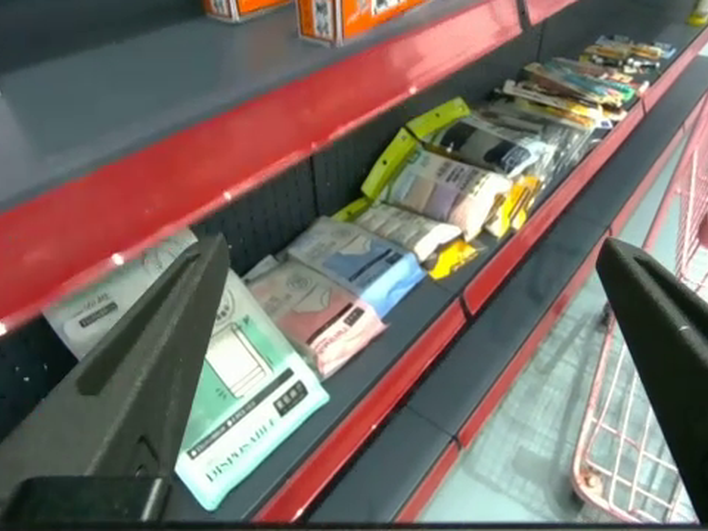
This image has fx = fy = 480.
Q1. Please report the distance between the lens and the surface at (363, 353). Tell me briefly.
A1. Somewhere near 64.9 centimeters.

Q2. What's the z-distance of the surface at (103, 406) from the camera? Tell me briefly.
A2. About 8.1 centimeters.

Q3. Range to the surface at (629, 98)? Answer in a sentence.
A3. I'd estimate 116.2 centimeters.

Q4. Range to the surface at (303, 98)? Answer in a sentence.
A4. The camera is 28.8 centimeters from the surface at (303, 98).

